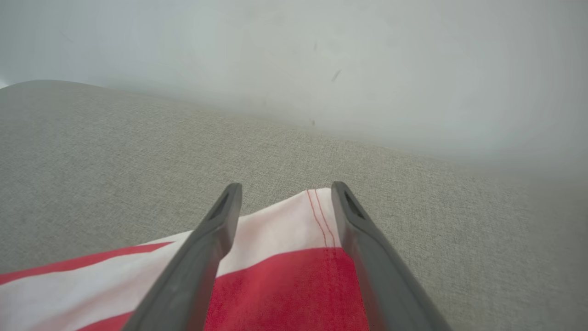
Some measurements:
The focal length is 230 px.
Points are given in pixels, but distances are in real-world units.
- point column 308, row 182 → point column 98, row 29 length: 51.4 centimetres.
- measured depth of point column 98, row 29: 39.0 centimetres.
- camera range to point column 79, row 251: 14.5 centimetres.
